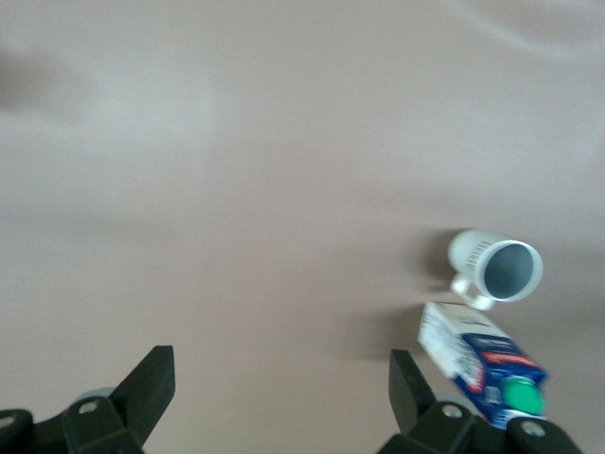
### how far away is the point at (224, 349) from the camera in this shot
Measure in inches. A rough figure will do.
Looks like 23 inches.

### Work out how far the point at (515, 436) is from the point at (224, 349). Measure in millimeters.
About 546 millimeters apart.

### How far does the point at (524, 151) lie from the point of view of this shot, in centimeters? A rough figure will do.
Looks like 54 centimeters.

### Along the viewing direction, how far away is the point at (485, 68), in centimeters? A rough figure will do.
It's 51 centimeters away.

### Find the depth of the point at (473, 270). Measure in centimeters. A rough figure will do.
Depth: 49 centimeters.

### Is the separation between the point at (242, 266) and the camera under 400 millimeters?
no

